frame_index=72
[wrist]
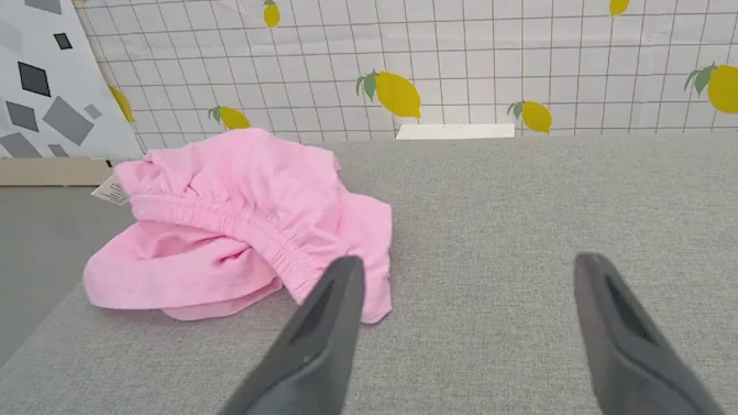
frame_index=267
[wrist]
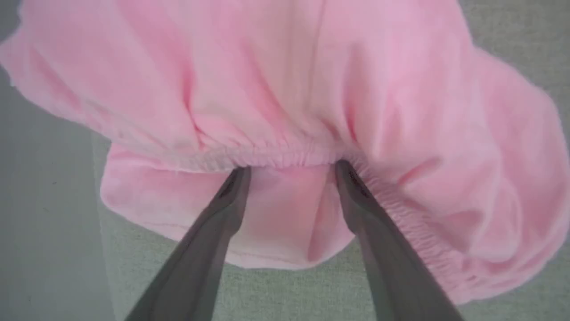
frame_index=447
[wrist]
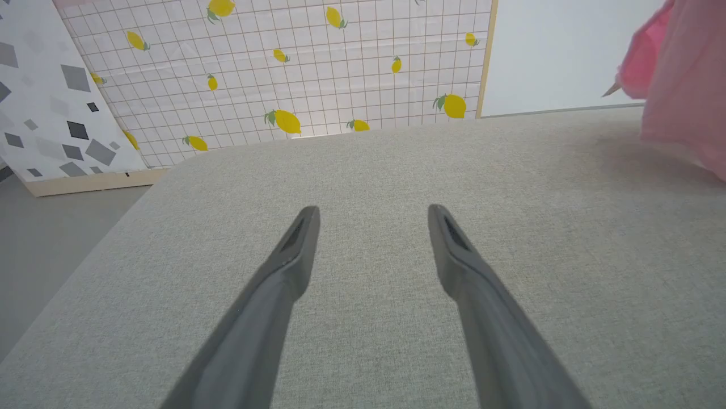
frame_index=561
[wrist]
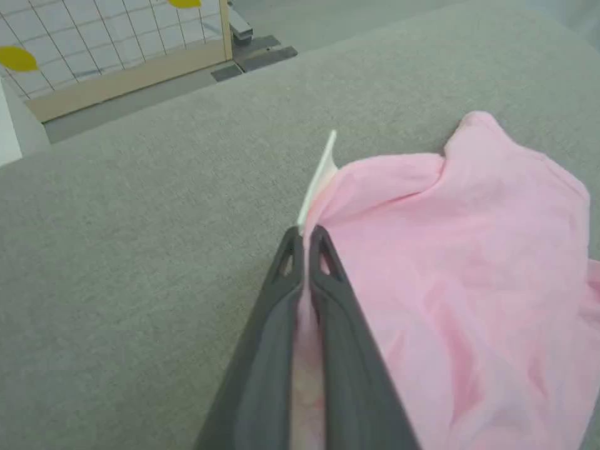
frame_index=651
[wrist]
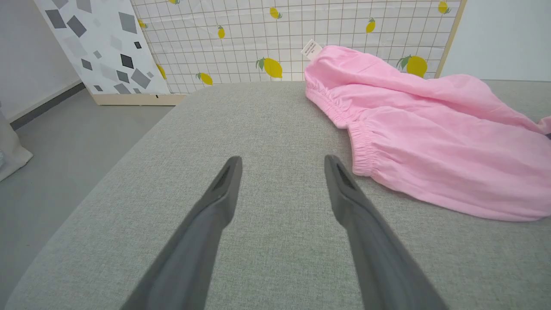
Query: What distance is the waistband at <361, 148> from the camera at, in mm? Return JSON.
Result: {"value_mm": 216}
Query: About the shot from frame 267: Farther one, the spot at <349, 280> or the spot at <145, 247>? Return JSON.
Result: {"value": "spot at <145, 247>"}
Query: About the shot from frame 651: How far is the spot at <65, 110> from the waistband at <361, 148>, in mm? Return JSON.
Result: {"value_mm": 1905}
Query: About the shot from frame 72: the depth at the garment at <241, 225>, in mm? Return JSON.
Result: {"value_mm": 353}
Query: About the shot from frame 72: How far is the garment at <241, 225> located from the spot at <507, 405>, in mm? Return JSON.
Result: {"value_mm": 198}
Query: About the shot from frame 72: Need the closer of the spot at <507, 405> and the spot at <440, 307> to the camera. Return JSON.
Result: {"value": "spot at <507, 405>"}
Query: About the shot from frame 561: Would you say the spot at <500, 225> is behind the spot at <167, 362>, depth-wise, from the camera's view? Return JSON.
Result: {"value": true}
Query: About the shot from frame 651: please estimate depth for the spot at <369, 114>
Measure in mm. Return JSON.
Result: {"value_mm": 256}
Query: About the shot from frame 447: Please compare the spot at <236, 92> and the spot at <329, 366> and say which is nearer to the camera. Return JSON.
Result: {"value": "spot at <329, 366>"}
